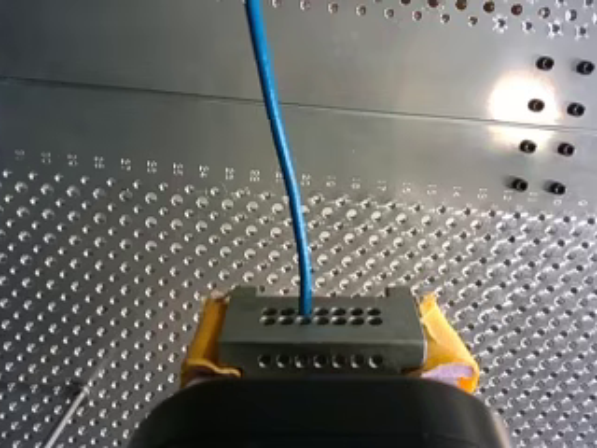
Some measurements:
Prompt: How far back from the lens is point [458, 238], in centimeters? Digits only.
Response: 45.4

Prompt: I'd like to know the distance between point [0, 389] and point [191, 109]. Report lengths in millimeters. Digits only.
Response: 302

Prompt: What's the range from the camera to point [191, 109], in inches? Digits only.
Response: 16.8

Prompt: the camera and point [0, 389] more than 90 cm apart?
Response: No.

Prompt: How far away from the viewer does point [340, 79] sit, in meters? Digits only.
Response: 0.418

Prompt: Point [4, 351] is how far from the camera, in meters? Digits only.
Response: 0.486

